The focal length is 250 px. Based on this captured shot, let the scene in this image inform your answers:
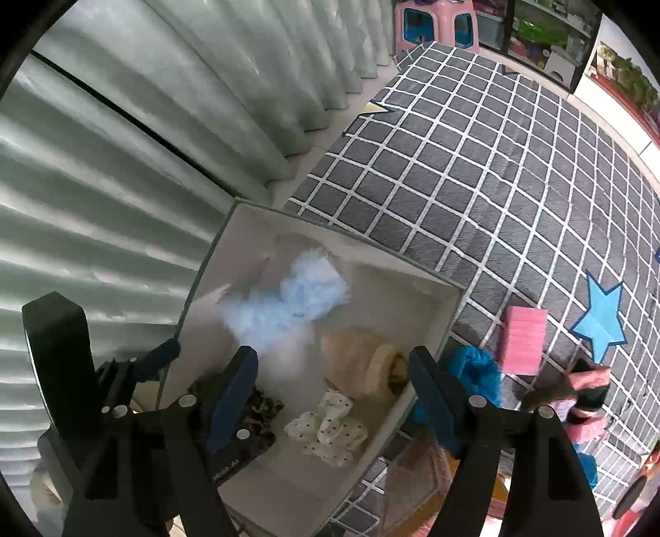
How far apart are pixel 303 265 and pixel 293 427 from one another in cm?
16.3

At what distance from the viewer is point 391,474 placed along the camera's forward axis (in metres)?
0.198

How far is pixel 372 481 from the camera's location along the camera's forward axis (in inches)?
8.86

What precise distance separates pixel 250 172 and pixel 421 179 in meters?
0.771

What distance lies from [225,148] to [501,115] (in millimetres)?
760

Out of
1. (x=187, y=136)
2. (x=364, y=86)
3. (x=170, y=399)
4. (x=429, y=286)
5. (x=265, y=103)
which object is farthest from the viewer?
(x=364, y=86)

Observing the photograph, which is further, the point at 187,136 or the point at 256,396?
the point at 187,136

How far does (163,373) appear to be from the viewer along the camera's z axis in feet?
0.658

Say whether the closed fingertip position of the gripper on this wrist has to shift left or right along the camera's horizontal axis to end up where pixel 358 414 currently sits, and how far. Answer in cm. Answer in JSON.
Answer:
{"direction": "right", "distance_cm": 2.4}

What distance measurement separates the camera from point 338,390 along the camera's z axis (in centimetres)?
22.5

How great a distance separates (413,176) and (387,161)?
0.037 metres

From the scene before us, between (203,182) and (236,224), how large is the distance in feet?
1.896

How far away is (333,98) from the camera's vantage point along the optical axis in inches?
34.76

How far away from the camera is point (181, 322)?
0.204 meters

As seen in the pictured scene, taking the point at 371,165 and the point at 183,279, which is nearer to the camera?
the point at 371,165

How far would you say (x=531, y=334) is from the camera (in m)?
0.193

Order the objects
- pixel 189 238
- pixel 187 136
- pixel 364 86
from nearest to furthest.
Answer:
pixel 187 136
pixel 189 238
pixel 364 86

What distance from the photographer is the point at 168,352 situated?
181mm

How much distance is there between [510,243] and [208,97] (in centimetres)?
73.4

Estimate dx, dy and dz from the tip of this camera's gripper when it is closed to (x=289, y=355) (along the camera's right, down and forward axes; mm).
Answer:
(-48, 44, 139)

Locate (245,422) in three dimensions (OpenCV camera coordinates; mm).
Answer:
(-91, 147, 226)

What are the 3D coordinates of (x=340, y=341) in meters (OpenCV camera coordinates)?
(0.007, 0.053, 0.224)

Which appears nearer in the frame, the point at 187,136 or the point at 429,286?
the point at 429,286

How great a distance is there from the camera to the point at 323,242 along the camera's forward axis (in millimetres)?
235

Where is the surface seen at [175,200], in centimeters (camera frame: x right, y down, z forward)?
(-47.3, -24.4, 63.0)

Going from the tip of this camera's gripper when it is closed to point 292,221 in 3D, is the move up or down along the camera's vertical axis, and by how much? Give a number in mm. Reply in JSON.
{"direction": "up", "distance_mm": 88}

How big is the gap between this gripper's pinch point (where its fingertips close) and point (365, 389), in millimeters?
96
